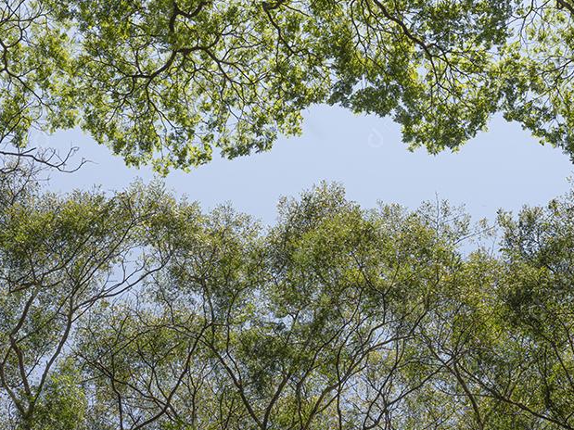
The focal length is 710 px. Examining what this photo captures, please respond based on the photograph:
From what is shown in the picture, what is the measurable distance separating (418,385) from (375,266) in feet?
11.5

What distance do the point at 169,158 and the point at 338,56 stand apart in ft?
10.7

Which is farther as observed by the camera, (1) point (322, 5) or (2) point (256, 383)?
(2) point (256, 383)

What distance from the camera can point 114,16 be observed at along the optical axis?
9.92 meters

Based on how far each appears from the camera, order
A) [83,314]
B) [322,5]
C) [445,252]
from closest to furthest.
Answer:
[322,5]
[445,252]
[83,314]

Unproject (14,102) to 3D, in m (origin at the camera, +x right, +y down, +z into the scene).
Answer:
(-4.47, -1.85, 11.86)

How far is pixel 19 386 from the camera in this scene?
16447 mm

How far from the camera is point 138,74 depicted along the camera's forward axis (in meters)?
11.0

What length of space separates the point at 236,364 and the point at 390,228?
4.36 m

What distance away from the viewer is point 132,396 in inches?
658

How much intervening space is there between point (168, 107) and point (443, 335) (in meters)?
7.44

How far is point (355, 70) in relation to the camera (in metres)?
10.7

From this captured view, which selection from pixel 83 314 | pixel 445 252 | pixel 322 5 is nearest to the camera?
pixel 322 5

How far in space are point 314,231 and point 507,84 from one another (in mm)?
5170

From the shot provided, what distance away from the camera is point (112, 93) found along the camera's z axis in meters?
11.1

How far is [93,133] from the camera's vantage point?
1163 centimetres

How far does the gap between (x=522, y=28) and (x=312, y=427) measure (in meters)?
10.5

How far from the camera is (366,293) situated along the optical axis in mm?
13993

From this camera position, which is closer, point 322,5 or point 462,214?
point 322,5

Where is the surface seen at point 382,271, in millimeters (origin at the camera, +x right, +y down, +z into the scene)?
(1890, 1106, 14075)

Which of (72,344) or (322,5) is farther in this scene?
(72,344)

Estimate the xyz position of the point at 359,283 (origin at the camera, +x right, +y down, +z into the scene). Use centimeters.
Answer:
(142, 133, 1392)

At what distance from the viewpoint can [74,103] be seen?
11.6 meters
